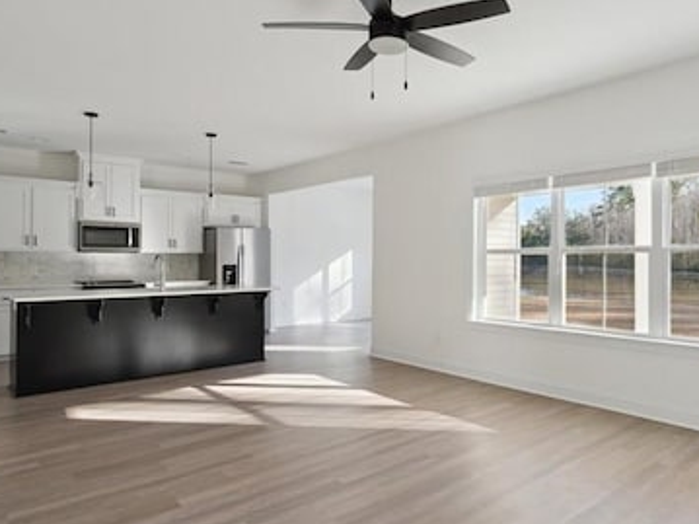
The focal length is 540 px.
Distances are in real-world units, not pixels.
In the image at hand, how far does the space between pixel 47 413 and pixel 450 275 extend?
12.8ft

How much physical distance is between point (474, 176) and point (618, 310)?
2.03 meters

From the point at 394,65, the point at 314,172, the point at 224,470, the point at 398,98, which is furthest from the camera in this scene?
the point at 314,172

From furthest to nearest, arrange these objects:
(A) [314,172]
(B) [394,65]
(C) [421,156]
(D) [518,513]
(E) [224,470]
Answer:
(A) [314,172] > (C) [421,156] > (B) [394,65] > (E) [224,470] > (D) [518,513]

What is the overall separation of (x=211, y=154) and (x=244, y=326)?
9.13 ft

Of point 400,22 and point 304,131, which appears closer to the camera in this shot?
point 400,22

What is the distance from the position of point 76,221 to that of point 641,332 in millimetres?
7129

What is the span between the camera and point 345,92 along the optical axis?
4827mm

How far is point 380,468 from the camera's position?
3.24m

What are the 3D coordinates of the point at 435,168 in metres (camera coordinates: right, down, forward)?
(1.01, -1.07, 6.04)

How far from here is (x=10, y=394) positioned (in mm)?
5379

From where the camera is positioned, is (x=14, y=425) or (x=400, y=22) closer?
(x=400, y=22)

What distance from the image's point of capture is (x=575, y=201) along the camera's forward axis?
15.5ft

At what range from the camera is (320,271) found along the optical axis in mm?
10445

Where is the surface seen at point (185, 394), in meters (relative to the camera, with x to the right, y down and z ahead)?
(-1.47, 1.22, 5.19)

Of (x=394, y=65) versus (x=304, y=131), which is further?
(x=304, y=131)

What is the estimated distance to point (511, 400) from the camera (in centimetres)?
468

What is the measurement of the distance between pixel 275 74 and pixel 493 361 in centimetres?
340

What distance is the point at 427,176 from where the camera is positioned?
615 cm

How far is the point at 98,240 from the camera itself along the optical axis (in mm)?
7892

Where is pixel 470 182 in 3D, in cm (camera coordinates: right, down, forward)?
(132, -86, 561)

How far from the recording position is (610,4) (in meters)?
2.99

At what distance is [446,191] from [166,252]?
15.8ft
